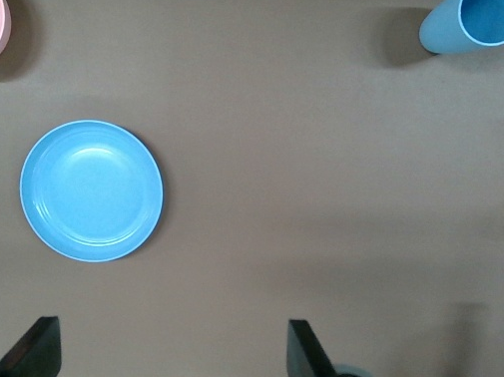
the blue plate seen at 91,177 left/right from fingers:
0.143 m left
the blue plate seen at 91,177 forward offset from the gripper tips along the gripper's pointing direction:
0.389 m
